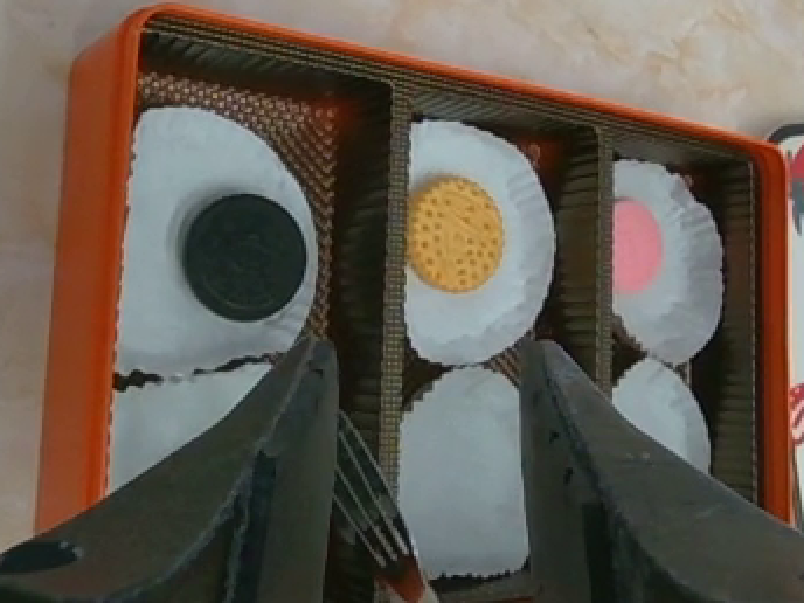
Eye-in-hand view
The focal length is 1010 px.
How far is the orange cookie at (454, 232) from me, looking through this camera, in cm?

approx. 41.9cm

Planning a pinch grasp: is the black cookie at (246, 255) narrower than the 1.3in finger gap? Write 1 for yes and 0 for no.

0

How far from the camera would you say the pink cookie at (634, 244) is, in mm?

approx. 484mm

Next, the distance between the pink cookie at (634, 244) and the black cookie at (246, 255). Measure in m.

approx. 0.202m

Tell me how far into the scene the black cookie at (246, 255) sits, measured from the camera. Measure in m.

approx. 0.368m

